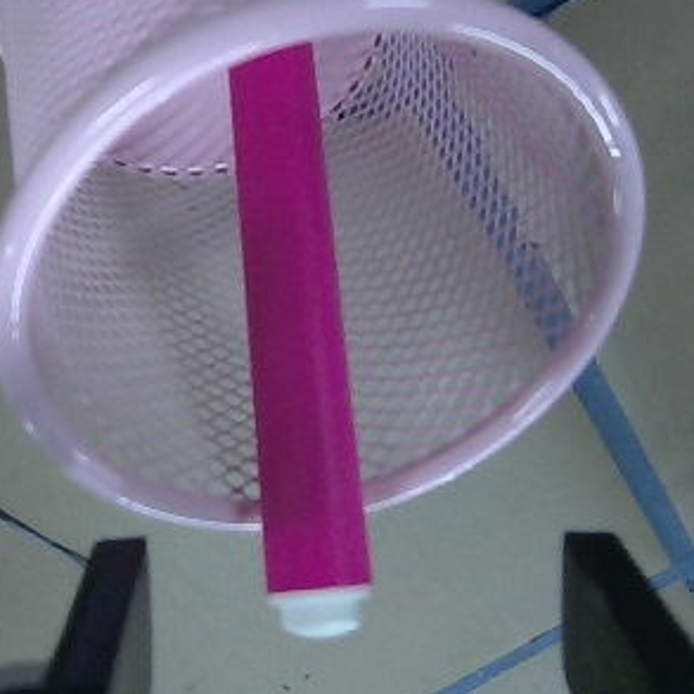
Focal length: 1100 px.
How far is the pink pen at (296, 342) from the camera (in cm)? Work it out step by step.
Physical size: about 1.3 cm
Opposite edges: (250, 346), (345, 338)
Size in the image = sqrt((345 - 250)^2 + (346 - 338)^2) = 95 px
Distance from the camera = focal length * physical size / size in the image = 1100 * 1.3 / 95 = 15.1 cm
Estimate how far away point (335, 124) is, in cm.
23.8
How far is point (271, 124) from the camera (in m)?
0.154
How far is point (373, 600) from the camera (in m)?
0.357
